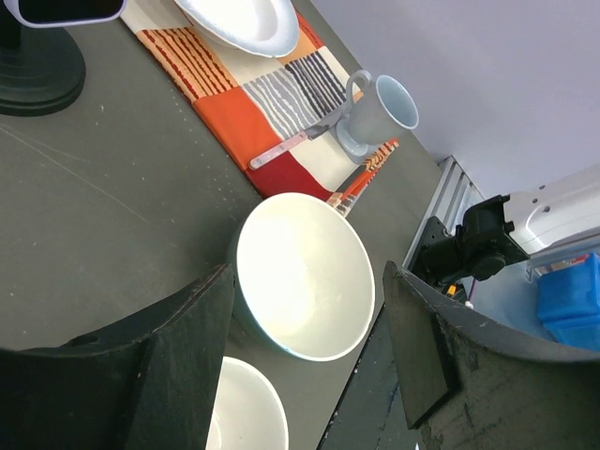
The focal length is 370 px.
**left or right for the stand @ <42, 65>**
Left.

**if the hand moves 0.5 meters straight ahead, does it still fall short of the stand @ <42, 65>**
No.

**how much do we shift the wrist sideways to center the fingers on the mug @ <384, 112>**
Right by 0.101 meters.

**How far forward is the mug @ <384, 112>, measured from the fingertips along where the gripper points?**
0.343 meters.

